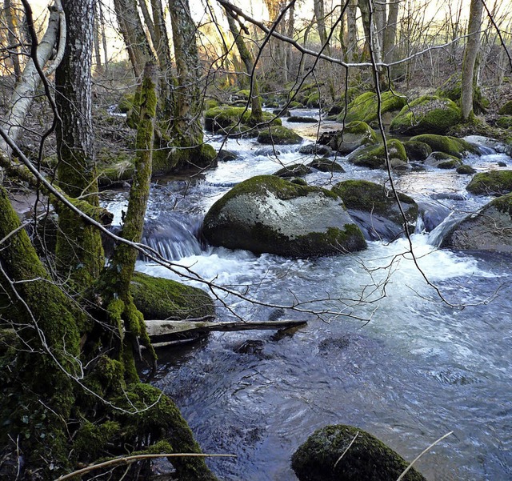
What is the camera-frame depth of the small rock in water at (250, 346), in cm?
453.5
